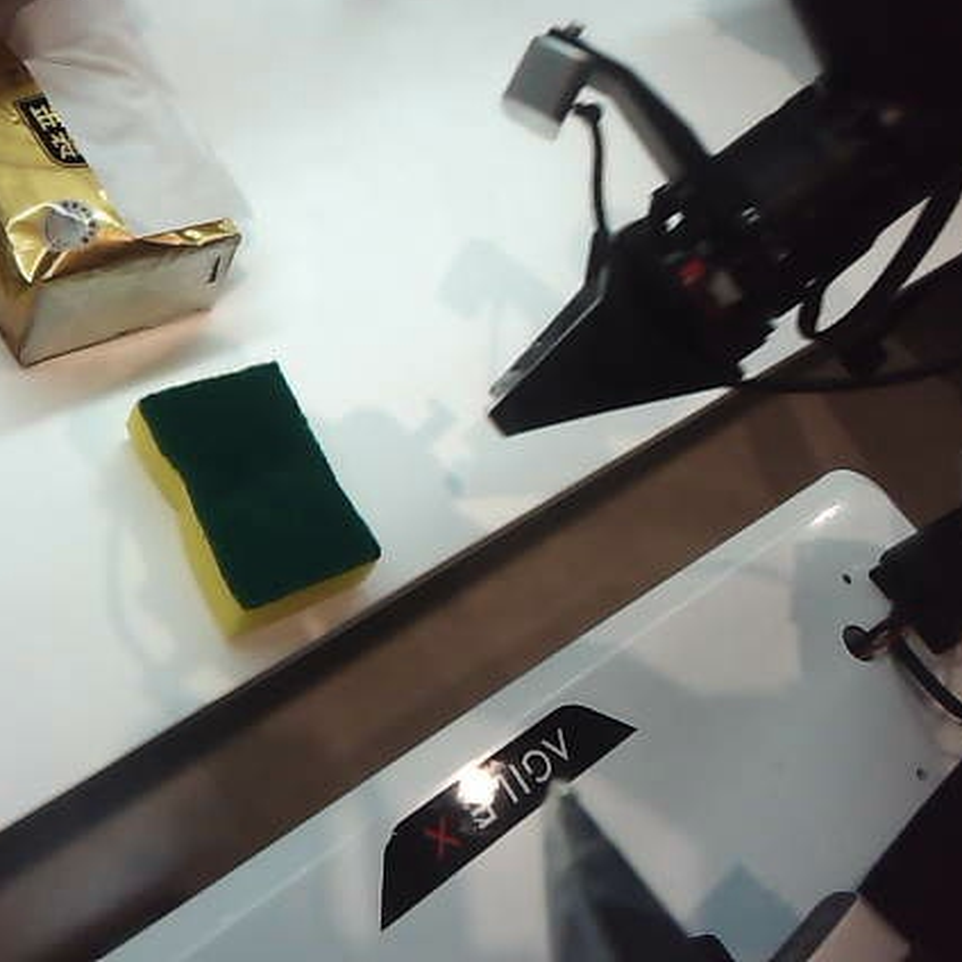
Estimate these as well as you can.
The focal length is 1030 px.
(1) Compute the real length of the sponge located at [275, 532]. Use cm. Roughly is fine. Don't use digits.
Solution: Ten centimetres
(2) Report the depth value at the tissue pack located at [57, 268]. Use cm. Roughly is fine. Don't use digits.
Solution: Forty-one centimetres
